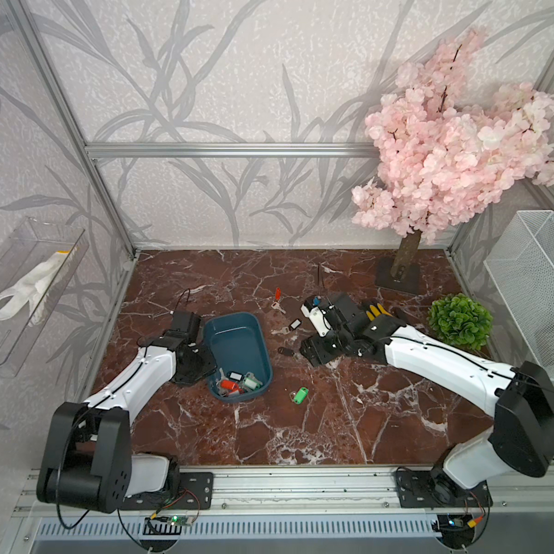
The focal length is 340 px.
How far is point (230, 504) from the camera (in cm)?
74.0
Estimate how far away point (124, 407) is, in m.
0.463
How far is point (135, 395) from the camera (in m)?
0.499
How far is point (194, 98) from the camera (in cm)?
87.5
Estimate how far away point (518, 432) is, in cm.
43.0
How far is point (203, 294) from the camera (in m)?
1.102
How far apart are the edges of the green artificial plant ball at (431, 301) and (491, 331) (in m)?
0.158
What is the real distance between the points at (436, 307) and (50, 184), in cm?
106.0
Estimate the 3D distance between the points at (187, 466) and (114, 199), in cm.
81.6
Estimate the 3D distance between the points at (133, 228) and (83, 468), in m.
0.910
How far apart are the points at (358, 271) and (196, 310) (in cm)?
55.8
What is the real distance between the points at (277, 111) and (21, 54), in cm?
58.8
